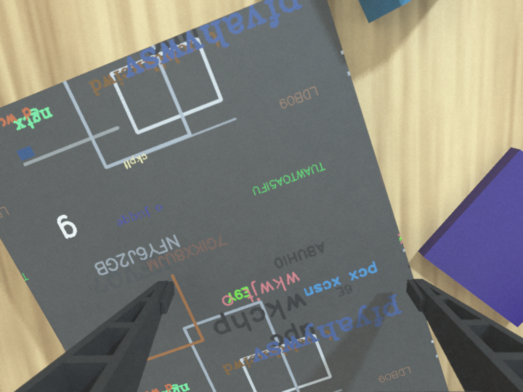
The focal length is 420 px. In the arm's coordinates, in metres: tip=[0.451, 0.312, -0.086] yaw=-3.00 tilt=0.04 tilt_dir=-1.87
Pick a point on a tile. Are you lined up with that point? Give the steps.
Tile: pixel (487, 239)
Spot straight below the gripper: (288, 274)
Error right in the picture ≈ 0.087 m
Error up in the picture ≈ 0.009 m
Picture right, in the arm's axes = (cos(yaw), sin(yaw)) = (cos(-3.00), sin(-3.00)) = (-0.990, -0.141)
Picture up, in the arm's axes = (-sin(yaw), cos(yaw)) = (0.141, -0.990)
Move = error right × picture right + error up × picture up = 0.087 × (-0.990, -0.141) + 0.009 × (0.141, -0.990) = (-0.085, -0.021) m
Target = tip + move = (0.451, 0.312) + (-0.085, -0.021) = (0.366, 0.291) m
Length of the move = √((-0.085)² + (-0.021)²) = 0.088 m
Lined up (within 0.02 m)? 0.088 ≥ 0.02, so no
